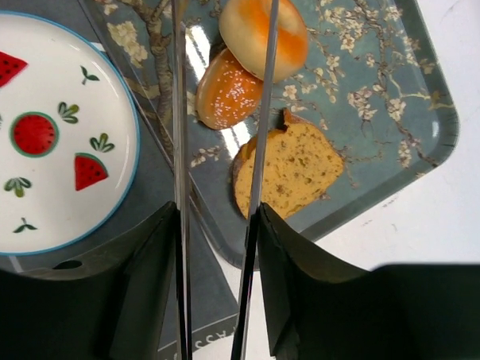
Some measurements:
Question: Was the camera aimed too far right to have the floral tray at (x=373, y=50) centred?
Answer: No.

Question: To look directly at the floral tray at (x=373, y=50), should a person facing the camera head-on turn left or right?
Answer: Left.

